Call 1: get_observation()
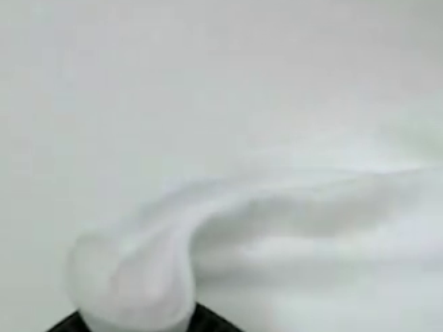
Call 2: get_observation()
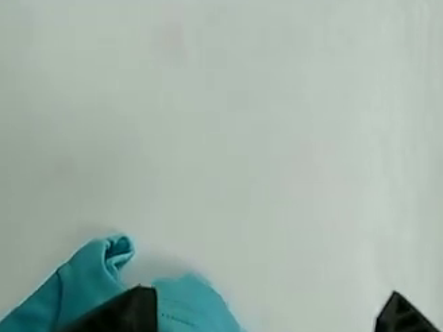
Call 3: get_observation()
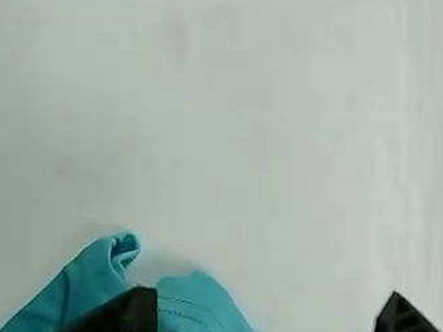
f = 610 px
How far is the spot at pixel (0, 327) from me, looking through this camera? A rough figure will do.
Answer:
301mm.
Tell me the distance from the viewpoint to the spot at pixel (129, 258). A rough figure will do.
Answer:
That's 277mm.
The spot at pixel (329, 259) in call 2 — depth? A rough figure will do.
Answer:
Somewhere near 267mm.
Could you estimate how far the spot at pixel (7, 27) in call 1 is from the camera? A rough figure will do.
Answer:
213mm from the camera.
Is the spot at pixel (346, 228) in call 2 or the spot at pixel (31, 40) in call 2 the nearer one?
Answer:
The spot at pixel (346, 228) in call 2 is closer.
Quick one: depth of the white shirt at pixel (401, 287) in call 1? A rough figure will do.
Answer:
Somewhere near 160mm.
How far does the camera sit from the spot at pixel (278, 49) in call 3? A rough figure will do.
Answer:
Estimated at 289mm.
